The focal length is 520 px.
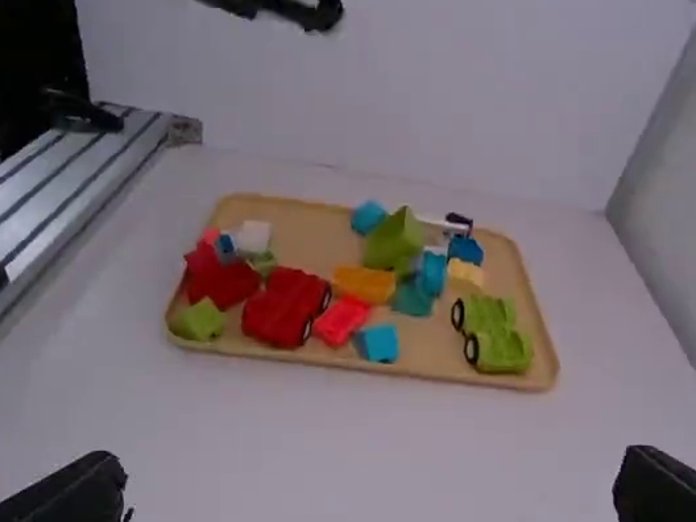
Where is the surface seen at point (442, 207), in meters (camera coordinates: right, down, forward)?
(0.134, -0.075, 0.734)

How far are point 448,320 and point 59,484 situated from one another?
18.91 inches

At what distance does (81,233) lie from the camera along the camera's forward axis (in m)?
0.555

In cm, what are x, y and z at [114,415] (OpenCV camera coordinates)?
(-18.0, 11.9, 39.7)

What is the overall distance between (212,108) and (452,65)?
341mm

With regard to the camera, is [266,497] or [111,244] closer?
[266,497]

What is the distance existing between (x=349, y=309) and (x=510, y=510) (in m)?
0.229

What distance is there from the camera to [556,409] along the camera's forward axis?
461mm

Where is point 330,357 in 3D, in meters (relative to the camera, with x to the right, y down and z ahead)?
(-0.016, 0.088, 0.464)

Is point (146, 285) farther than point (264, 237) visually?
No

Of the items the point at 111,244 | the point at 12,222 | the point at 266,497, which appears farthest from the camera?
the point at 111,244

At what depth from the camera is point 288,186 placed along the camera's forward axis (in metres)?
0.722

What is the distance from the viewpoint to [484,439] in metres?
0.423

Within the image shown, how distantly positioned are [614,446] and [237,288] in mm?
376

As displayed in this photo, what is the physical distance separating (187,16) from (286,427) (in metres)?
0.554

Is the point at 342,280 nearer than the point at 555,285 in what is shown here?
Yes

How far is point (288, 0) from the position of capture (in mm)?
234

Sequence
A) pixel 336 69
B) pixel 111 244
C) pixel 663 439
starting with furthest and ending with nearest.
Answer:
pixel 336 69, pixel 111 244, pixel 663 439

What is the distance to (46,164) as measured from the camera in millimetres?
616

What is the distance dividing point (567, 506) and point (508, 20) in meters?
0.568

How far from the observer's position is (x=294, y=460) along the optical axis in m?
0.385

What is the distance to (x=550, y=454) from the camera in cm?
41.9

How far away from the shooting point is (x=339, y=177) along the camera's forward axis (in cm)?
76.5
